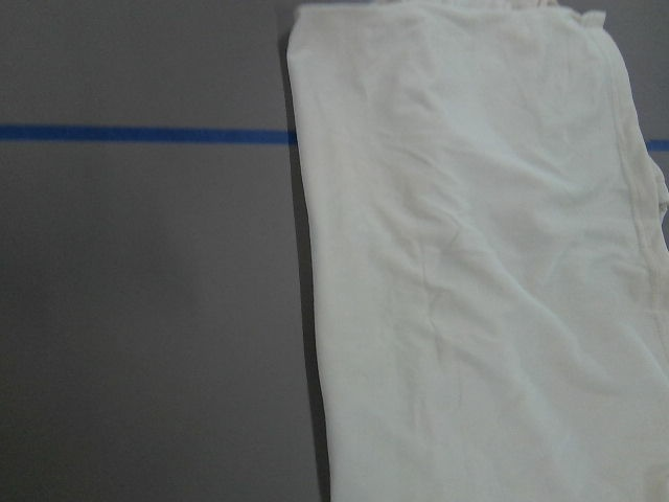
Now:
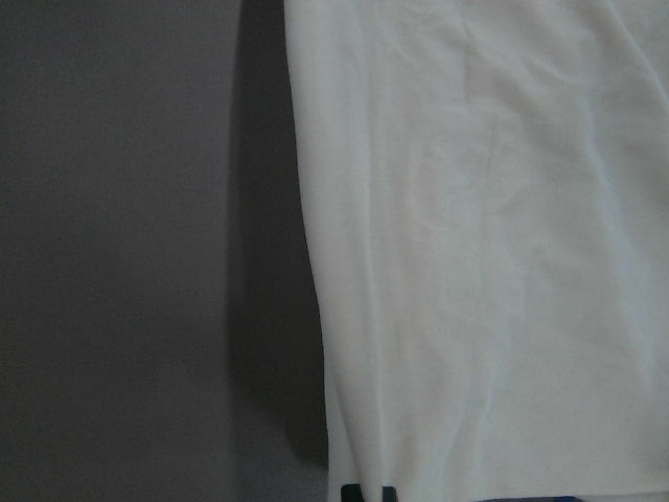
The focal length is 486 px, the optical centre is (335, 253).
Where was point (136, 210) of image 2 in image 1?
[240, 429]
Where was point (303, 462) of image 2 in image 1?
out of view
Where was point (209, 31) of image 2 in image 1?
[268, 310]
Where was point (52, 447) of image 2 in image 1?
out of view
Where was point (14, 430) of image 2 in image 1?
out of view
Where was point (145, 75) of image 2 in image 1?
[235, 346]
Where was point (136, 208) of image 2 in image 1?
[240, 428]
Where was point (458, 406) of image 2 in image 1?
out of view
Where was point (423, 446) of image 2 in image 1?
out of view
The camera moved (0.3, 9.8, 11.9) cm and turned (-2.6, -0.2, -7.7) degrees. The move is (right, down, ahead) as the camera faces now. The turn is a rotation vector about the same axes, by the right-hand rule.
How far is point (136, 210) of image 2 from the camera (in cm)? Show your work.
Same point in image 1: (240, 429)
Lens distortion: small
Without the rotation = (240, 429) rotated by (2.6, 0.2, 7.7) degrees = (222, 391)
Disparity in y = 391 - 210 = 181 px
Pixels from centre = 391 - 253 = 138 px
Depth = (focal length · move down - pixels from centre · move ahead) / disparity = (486 · 9.8 - 138 · 11.9) / 181 = (4762.8 - 1642.2) / 181 = 3120.6 / 181 = 17.2 cm
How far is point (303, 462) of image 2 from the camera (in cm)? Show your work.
Same point in image 1: out of view, so can't triangulate
Depth by eye ≈ 18.6 cm
